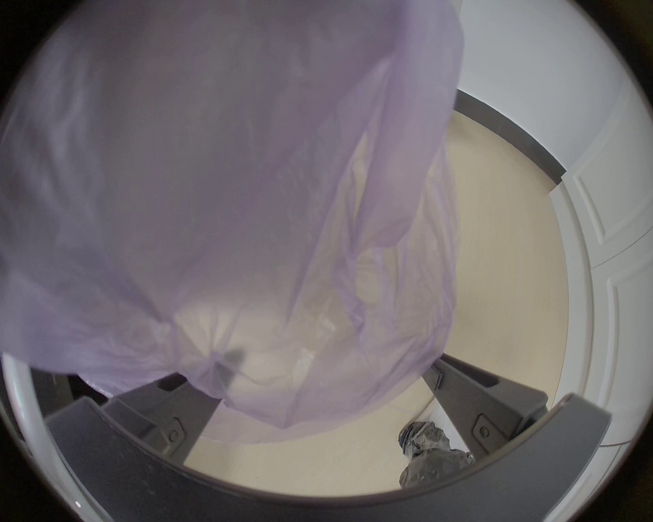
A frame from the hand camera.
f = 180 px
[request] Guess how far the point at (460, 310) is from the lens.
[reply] 0.182 m
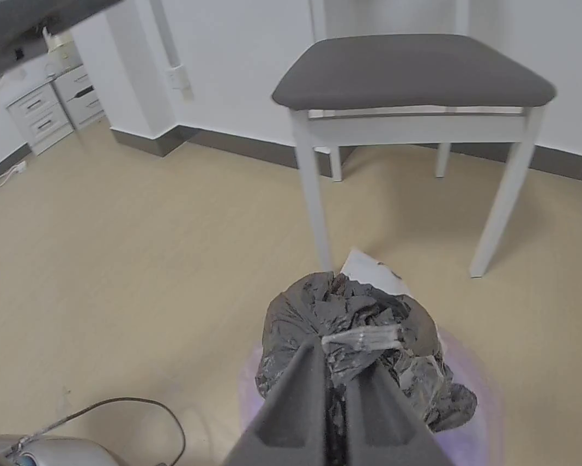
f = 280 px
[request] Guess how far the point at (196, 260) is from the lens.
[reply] 0.758 m
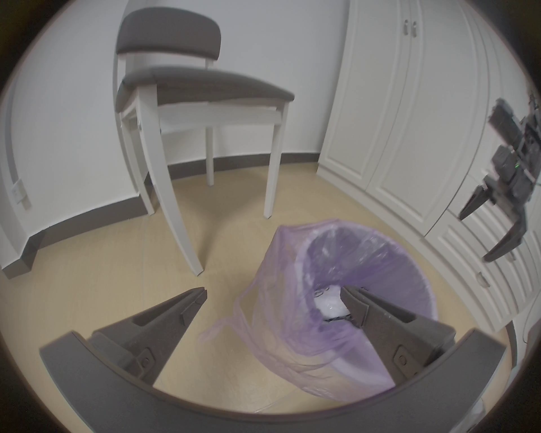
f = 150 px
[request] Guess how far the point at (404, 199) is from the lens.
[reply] 0.550 m
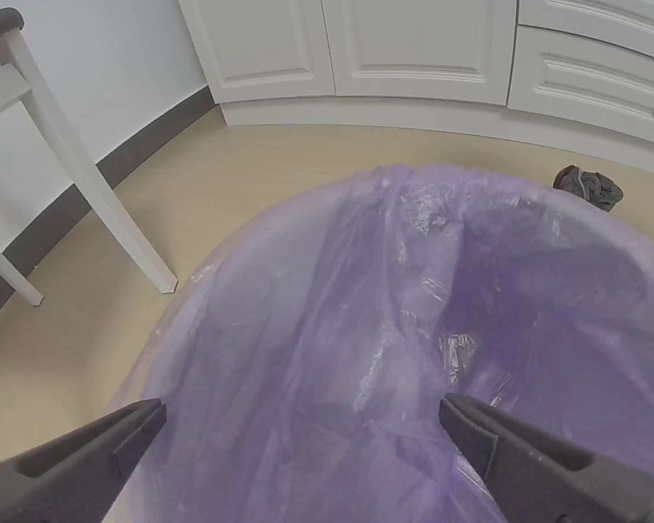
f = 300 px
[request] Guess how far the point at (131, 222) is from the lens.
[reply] 0.352 m
